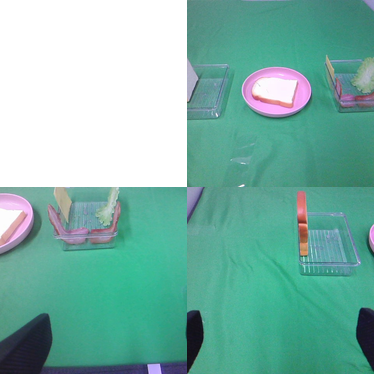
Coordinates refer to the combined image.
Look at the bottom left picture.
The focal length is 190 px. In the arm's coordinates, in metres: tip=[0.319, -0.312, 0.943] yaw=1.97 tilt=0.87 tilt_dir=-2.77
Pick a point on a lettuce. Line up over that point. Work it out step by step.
Lettuce: pixel (109, 206)
Spot straight below the gripper: (108, 359)
Offset right in the image ~ -0.001 m
Offset up in the image ~ 0.349 m
Image right, in the arm's axes = (cos(yaw), sin(yaw)) = (cos(1.97), sin(1.97)) = (-0.389, 0.921)
Image up, in the arm's axes = (-sin(yaw), cos(yaw)) = (-0.921, -0.389)
Move = offset right * image right + offset up * image up = -0.001 * (-0.389, 0.921) + 0.349 * (-0.921, -0.389) = (-0.321, -0.137) m
Goal = tip + move = (0.319, -0.312) + (-0.321, -0.137) = (-0.002, -0.449) m
Distance to move = sqrt((-0.321)**2 + (-0.137)**2) = 0.349 m
Already lined up (within 0.02 m)? 0.349 >= 0.02, so no
